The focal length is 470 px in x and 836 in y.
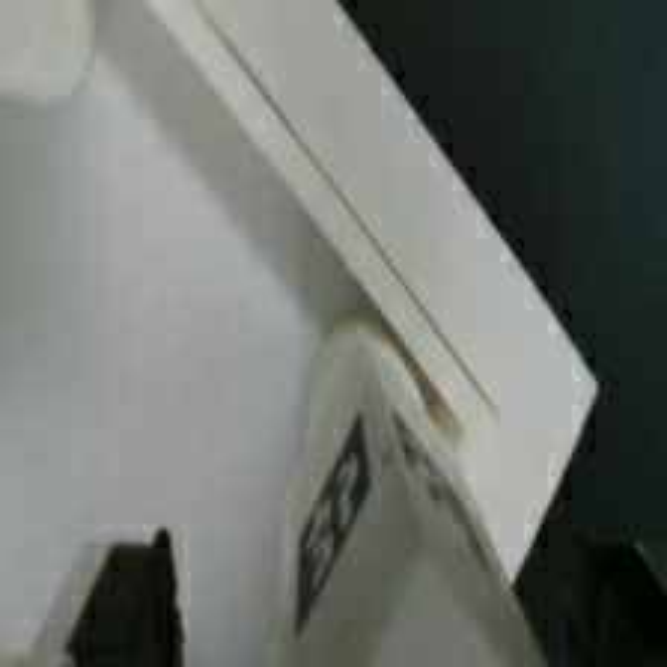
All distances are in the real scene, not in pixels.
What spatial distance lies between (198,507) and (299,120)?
79 millimetres

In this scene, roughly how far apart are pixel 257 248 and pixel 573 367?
93mm

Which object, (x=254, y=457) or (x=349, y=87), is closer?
(x=349, y=87)

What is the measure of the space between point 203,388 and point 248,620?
47 mm

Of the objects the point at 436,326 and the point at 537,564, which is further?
the point at 537,564

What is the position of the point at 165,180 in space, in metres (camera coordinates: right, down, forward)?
(-0.052, -0.025, 0.142)

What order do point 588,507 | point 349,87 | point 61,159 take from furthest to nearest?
1. point 588,507
2. point 61,159
3. point 349,87

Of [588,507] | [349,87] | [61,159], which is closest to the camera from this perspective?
[349,87]

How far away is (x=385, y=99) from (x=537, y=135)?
61mm

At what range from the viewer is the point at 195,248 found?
0.14 meters

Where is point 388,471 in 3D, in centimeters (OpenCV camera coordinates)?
(0.8, 1.3, 7.3)

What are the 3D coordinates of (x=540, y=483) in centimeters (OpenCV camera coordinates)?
(5.6, 2.4, 13.2)

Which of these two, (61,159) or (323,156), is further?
(61,159)

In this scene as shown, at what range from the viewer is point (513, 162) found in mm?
152

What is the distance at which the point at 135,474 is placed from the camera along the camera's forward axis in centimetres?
15.0

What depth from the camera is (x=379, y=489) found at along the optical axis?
0.238 feet

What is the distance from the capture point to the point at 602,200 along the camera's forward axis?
0.15 m

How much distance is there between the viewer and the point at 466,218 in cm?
12.3

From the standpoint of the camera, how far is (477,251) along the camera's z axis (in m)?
0.12

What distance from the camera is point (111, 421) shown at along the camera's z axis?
0.15 meters

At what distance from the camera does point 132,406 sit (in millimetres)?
147

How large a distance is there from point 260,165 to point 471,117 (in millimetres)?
67

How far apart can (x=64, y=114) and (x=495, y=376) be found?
13.1cm
